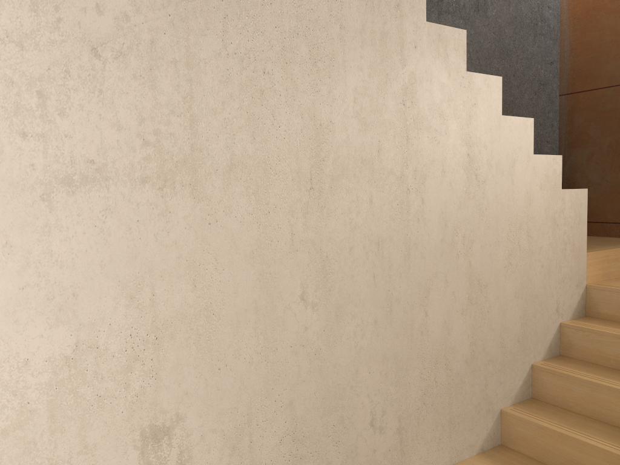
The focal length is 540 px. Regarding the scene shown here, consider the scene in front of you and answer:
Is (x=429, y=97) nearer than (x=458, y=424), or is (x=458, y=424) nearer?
(x=429, y=97)

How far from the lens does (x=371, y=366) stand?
2.19 m

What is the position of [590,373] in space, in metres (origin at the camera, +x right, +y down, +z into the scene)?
(1.37, 0.69, 2.63)

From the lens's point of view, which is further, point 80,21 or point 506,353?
point 506,353

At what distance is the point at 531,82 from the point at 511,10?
1.75 feet

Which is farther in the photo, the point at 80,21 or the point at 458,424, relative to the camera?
the point at 458,424

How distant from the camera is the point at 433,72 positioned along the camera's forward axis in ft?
7.54

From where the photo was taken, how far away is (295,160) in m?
1.94

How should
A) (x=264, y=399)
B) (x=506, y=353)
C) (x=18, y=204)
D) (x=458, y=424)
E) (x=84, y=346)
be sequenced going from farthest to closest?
(x=506, y=353) → (x=458, y=424) → (x=264, y=399) → (x=84, y=346) → (x=18, y=204)

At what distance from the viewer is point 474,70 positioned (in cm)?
362

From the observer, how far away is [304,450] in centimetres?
202

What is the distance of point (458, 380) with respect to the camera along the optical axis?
2.48 metres

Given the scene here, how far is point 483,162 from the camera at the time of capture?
2501 mm

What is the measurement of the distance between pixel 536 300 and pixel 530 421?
2.01 feet

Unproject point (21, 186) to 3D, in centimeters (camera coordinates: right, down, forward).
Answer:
(-79, -13, 146)

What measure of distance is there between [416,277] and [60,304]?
140cm

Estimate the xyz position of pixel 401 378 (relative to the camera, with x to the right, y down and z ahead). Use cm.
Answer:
(39, 62, 228)

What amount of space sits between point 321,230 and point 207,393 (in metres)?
0.71

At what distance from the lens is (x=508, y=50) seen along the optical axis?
380 centimetres

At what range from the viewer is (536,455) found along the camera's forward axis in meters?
2.51

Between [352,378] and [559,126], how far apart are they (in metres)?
3.04

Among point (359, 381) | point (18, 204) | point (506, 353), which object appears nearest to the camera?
point (18, 204)

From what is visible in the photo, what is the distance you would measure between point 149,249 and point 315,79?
86 centimetres
